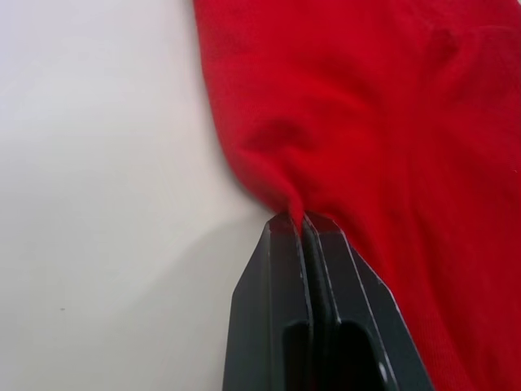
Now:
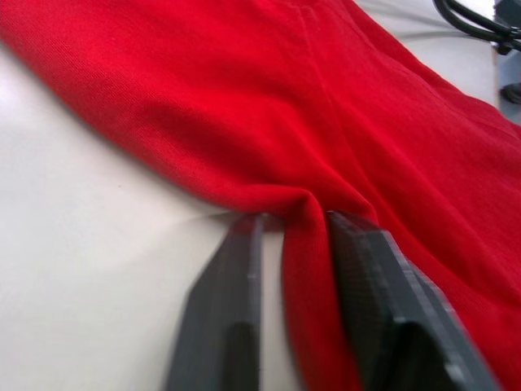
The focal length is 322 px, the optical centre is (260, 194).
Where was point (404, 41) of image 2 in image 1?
out of view
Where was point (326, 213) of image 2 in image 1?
moved
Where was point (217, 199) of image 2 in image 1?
moved
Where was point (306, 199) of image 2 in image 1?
moved
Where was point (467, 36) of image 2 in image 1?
out of view
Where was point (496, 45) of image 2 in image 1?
out of view
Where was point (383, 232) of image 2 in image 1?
on the gripper
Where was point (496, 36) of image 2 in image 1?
out of view
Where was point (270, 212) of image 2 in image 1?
moved
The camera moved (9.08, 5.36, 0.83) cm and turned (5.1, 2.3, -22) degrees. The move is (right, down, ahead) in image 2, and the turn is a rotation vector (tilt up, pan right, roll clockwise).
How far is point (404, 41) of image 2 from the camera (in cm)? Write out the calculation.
In image 1: out of view, so can't triangulate
Depth ≈ 18.3 cm
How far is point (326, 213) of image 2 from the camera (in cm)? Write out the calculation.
In image 1: it moved, so can't triangulate
Depth ≈ 9.2 cm
